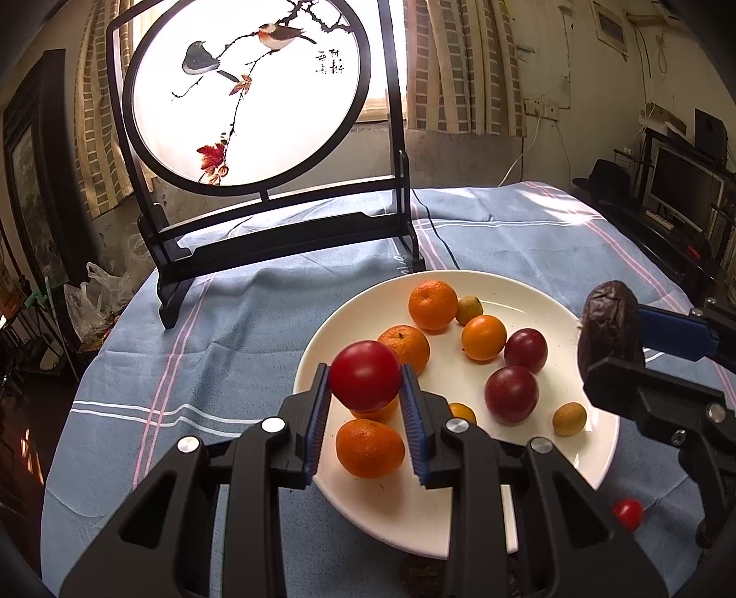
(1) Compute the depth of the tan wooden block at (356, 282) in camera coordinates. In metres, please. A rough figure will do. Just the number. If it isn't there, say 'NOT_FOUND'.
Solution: NOT_FOUND
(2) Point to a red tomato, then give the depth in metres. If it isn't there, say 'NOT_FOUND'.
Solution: (365, 375), 0.10 m
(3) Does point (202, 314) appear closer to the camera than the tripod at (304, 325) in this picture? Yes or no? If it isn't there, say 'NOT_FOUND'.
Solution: NOT_FOUND
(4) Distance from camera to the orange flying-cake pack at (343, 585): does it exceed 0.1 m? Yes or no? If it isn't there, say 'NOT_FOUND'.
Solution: NOT_FOUND
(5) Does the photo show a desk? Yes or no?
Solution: yes
